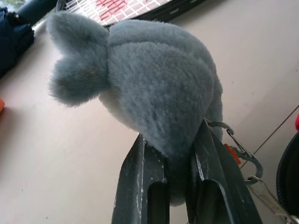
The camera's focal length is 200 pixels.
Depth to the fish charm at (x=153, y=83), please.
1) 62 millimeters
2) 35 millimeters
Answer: 1
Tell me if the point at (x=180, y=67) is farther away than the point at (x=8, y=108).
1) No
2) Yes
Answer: 1
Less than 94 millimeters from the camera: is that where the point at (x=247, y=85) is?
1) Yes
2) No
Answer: 2
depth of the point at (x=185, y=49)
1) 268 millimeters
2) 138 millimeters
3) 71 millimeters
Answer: 3
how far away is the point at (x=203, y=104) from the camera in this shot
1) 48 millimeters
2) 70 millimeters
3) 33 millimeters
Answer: 2
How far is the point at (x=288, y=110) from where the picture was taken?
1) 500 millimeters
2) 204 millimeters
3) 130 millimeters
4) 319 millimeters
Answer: 3
